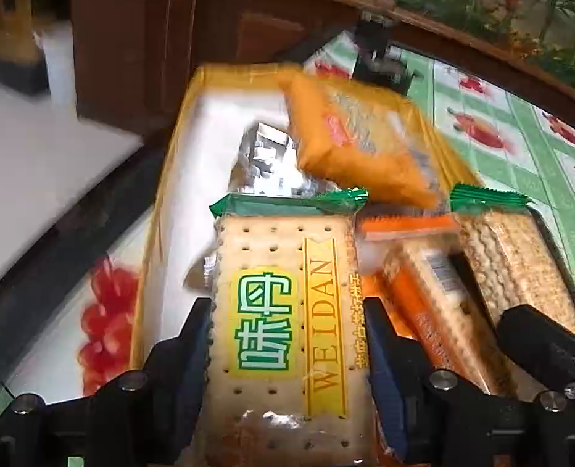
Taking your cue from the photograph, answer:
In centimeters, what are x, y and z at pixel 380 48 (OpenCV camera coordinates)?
(15.1, -29.8, 54.9)

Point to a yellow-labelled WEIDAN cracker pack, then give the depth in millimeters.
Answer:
[287,318], 108 millimeters

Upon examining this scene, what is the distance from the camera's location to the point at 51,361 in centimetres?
12.9

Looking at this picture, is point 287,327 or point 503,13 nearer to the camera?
point 287,327

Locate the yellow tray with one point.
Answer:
(169, 176)

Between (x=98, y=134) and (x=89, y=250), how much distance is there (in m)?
1.59

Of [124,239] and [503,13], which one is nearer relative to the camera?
[124,239]

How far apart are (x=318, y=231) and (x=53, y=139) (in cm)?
171.7

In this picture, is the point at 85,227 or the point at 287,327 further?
the point at 85,227

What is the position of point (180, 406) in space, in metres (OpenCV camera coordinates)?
(-0.024, 0.039, 0.077)

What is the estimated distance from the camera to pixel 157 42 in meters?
1.26

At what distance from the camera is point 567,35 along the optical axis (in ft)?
3.20

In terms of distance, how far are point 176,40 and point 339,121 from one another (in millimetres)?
1362

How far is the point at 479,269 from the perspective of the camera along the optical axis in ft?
0.42

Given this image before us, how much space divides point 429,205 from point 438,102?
12.88 inches

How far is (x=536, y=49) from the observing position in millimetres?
1037

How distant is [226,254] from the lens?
12.2 cm

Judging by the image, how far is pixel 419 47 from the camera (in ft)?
3.72

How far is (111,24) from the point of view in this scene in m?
1.20
